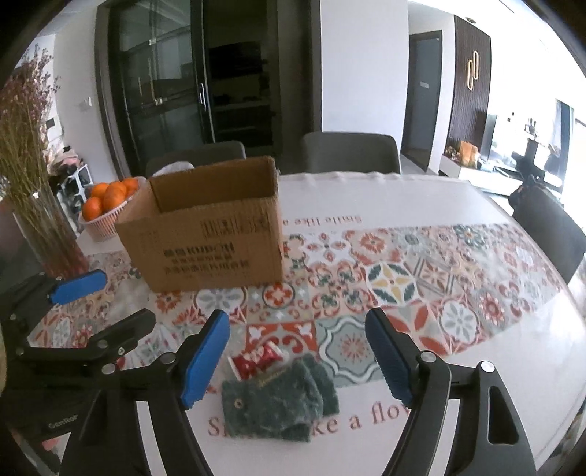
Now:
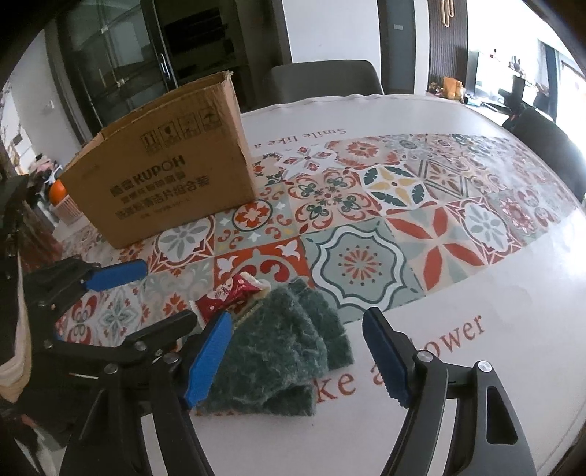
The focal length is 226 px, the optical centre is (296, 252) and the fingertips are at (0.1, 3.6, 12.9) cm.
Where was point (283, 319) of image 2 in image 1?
[299, 382]
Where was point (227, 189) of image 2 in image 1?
[262, 272]
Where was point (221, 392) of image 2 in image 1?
[251, 422]
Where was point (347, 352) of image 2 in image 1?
[336, 406]
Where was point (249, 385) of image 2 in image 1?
[273, 420]
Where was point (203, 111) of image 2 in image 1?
[257, 217]
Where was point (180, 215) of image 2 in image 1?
[219, 282]
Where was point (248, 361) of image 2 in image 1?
[273, 405]
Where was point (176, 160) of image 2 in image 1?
[227, 246]
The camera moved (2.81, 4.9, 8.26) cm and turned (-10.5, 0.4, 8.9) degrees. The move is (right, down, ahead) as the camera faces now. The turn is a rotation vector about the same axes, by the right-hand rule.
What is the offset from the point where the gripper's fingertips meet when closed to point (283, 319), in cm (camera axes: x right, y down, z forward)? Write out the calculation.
Same point in image 1: (299, 382)
Lens distortion: too large to triangulate
Depth ≈ 14.6 cm
Right of the camera ≈ -0.9 cm
Down from the camera ≈ 4.5 cm
From the fingertips = (right, down, depth) − fingertips = (-0.9, 4.5, 14.6) − (0.1, 3.6, 12.9) = (-1.0, 0.9, 1.7) cm
Would closing now pinch that exact spot? maybe
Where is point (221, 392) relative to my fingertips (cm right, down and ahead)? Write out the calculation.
Same point in image 1: (251, 422)
Lens distortion: too large to triangulate
Depth ≈ 12.7 cm
Right of the camera ≈ -5.1 cm
Down from the camera ≈ 9.6 cm
From the fingertips = (right, down, depth) − fingertips = (-5.1, 9.6, 12.7) − (0.1, 3.6, 12.9) = (-5.2, 6.0, -0.2) cm
Would closing now pinch that exact spot? no
